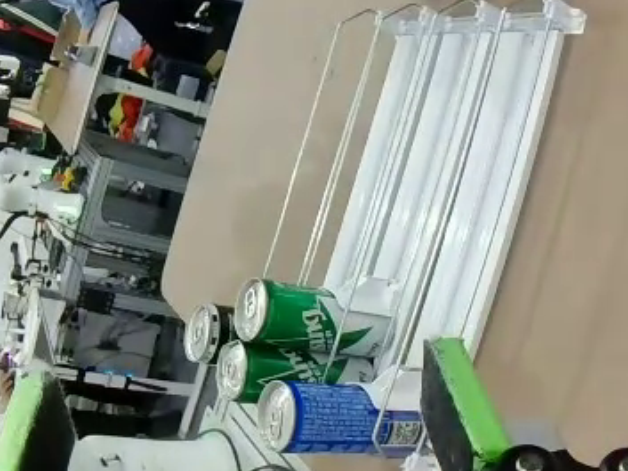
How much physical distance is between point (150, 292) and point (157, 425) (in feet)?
2.482

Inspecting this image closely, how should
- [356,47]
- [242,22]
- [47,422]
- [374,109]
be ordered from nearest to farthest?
[47,422], [374,109], [356,47], [242,22]

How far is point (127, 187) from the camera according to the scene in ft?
10.437

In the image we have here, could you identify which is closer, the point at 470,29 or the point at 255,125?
the point at 470,29

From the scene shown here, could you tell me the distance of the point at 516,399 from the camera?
44.9cm

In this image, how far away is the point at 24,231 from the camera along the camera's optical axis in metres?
3.295

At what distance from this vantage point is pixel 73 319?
3.405 metres

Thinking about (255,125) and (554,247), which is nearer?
(554,247)

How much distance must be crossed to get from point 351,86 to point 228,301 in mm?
341

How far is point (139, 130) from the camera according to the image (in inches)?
165.13

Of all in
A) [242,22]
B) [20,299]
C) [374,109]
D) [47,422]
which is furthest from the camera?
[20,299]

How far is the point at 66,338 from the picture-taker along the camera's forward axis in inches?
132.69

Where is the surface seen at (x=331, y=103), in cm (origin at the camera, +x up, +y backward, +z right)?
(15.3, -74.8, 2.1)

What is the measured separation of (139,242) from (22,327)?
627 millimetres

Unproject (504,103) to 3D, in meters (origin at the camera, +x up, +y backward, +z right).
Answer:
(0.105, -0.504, 0.155)

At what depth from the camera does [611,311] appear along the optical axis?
1.305ft

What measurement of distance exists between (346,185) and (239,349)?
0.246 m

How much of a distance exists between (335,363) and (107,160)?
2151mm

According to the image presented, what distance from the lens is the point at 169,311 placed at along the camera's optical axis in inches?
110.65

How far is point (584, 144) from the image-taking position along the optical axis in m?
0.440

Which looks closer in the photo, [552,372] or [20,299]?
[552,372]

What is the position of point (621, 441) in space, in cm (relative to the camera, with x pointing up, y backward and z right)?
(-13.3, -36.8, 19.6)

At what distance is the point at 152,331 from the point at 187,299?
271.6 centimetres
